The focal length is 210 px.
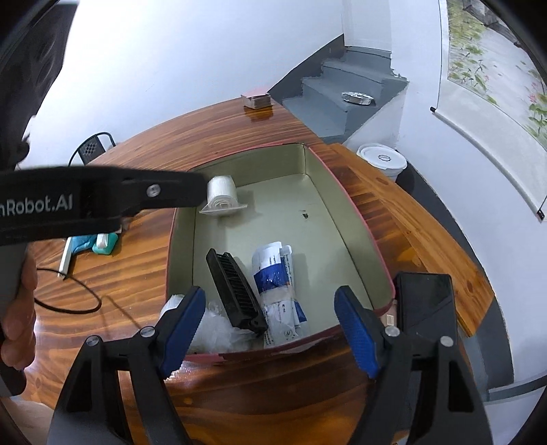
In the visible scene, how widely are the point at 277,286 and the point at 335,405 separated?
0.403 ft

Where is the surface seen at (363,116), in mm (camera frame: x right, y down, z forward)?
(571, -709, 1038)

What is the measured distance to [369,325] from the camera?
0.247ft

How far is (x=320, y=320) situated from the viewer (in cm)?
17.9

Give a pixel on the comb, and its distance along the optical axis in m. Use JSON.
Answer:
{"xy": [236, 291], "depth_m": 0.174}

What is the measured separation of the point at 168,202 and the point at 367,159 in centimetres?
120.6

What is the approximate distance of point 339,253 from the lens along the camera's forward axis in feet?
0.723

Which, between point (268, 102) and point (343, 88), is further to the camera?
point (343, 88)

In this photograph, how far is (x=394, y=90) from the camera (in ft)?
2.890

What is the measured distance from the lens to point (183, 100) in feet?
5.013

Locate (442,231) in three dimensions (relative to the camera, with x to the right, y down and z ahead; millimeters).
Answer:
(608, -9, 554)

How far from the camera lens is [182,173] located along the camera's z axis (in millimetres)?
98

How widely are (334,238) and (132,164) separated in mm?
559

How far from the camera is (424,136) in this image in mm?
881

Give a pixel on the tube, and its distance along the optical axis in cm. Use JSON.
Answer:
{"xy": [277, 281], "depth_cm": 17.8}

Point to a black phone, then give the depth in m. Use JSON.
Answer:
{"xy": [427, 305], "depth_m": 0.156}

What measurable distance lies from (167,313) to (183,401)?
0.463 ft

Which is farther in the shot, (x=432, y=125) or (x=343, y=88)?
(x=343, y=88)

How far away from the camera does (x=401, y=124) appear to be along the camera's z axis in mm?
1055

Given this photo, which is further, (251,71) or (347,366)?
(251,71)

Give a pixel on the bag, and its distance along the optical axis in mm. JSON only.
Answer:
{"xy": [212, 329], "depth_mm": 127}
